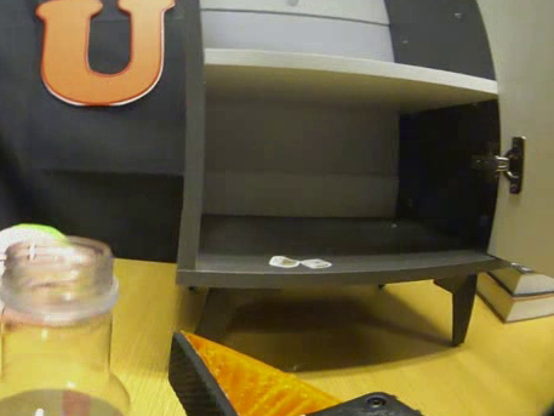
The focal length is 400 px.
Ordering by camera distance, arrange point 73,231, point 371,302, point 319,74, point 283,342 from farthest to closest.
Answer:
point 73,231 > point 371,302 > point 283,342 > point 319,74

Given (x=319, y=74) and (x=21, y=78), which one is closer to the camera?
(x=319, y=74)

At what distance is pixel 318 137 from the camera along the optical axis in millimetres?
607

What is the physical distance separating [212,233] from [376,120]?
35.0 centimetres

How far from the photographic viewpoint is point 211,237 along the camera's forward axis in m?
0.456

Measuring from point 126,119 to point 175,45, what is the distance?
0.203 m

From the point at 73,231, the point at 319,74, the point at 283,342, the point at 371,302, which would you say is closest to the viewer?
the point at 319,74

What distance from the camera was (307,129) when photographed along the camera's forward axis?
0.599 m

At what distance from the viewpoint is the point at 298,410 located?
105 mm

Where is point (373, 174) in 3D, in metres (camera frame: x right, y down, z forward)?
(0.168, -0.057, 0.644)

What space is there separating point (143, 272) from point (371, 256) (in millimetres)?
447

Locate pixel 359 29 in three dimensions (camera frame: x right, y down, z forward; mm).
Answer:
(177, -328, 614)

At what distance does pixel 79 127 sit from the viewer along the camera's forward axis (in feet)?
2.281

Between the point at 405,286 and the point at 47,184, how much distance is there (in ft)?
2.472

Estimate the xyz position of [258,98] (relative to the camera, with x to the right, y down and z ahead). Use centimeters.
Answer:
(-1.8, -16.8, 52.4)

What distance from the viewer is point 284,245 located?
0.442 meters

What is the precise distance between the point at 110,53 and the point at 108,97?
110 mm

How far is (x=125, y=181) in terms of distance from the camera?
728 mm

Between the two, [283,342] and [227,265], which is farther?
[283,342]

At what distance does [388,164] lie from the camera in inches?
25.46

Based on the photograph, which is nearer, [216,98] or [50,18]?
[216,98]

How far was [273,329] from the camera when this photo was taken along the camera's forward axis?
49.8 cm

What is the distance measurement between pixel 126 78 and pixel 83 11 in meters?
0.215
